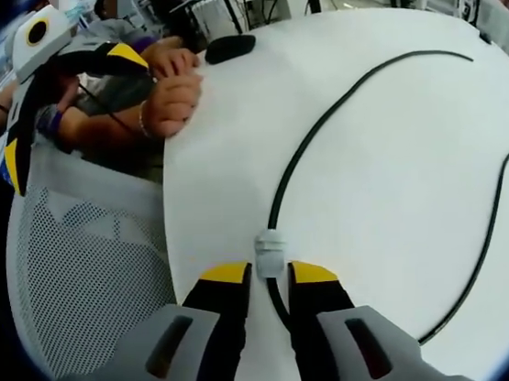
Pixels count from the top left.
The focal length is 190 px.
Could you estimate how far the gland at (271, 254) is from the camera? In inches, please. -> 5.0 in
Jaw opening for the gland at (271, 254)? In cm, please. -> 2.0 cm
